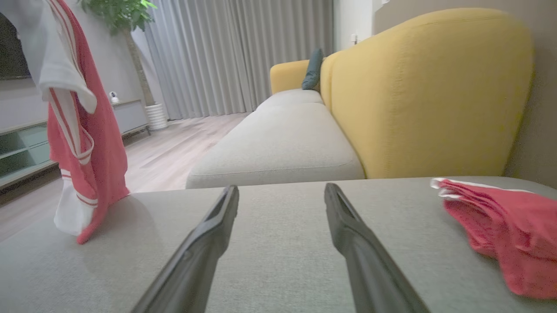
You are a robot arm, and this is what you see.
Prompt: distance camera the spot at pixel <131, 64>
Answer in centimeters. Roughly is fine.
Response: Estimated at 311 cm.

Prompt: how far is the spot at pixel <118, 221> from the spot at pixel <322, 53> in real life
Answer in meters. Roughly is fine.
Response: Straight line: 2.31 m.

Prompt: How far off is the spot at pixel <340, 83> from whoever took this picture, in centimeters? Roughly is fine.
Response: Roughly 109 cm from the viewpoint.

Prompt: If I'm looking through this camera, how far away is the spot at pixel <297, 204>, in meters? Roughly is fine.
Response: It's about 0.36 m away.

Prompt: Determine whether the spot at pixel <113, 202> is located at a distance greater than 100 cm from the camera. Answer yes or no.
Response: no

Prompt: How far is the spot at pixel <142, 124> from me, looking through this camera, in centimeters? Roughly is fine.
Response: Roughly 286 cm.

